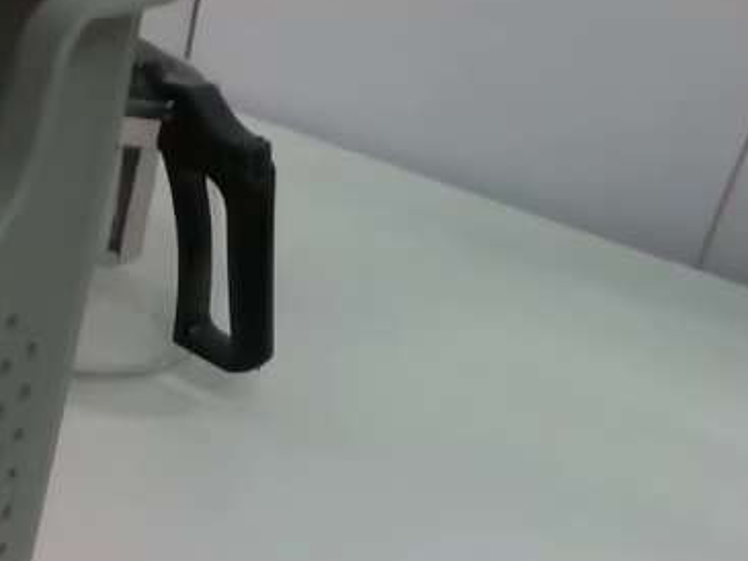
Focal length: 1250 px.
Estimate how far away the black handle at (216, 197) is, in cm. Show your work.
Physical size ≈ 11.3 cm
Opposite edges: (200, 75), (240, 371)
Size in the image = sqrt((240 - 200)^2 + (371 - 75)^2) = 299 px
Distance = focal length * physical size / size in the image = 1250 * 11.3 / 299 = 47.2 cm
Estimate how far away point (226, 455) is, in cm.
47.4
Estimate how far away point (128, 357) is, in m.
0.512
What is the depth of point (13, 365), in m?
0.248
